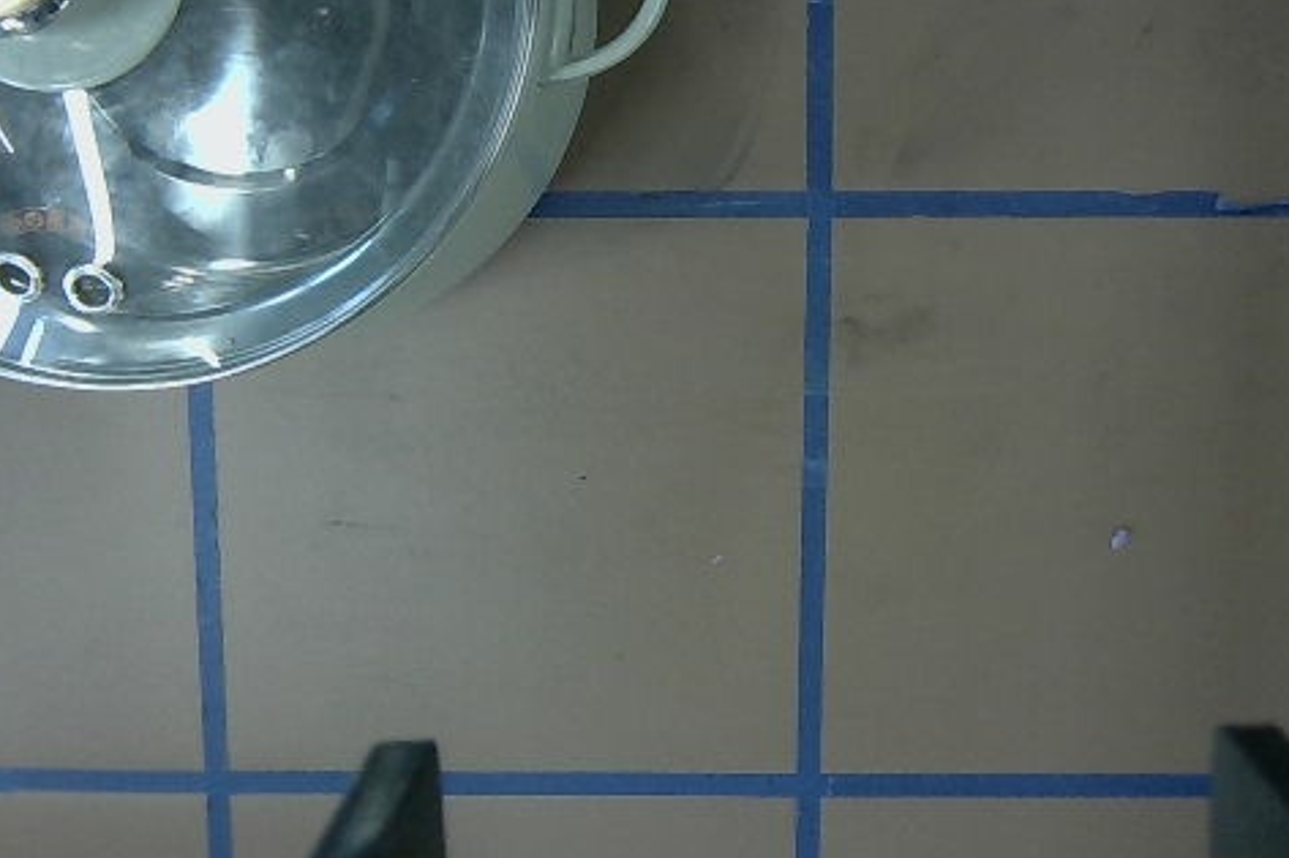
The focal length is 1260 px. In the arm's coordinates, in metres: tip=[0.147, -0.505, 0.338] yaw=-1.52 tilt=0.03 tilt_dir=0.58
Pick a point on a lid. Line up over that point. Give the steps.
Lid: pixel (271, 91)
Going straight down, the gripper lands at: (768, 381)
Offset right in the picture: about -0.153 m
Offset up in the picture: about 0.107 m
Picture right, in the arm's axes = (cos(yaw), sin(yaw)) = (cos(-1.52), sin(-1.52)) = (0.051, -0.999)
Picture up, in the arm's axes = (-sin(yaw), cos(yaw)) = (0.999, 0.051)
Move = offset right * picture right + offset up * picture up = -0.153 * (0.051, -0.999) + 0.107 * (0.999, 0.051) = (0.099, 0.158) m
Goal = tip + move = (0.147, -0.505) + (0.099, 0.158) = (0.246, -0.347) m
Length of the move = sqrt(0.099^2 + 0.158^2) = 0.186 m
Lined up before the move (within 0.02 m)? 0.186 >= 0.02, so no
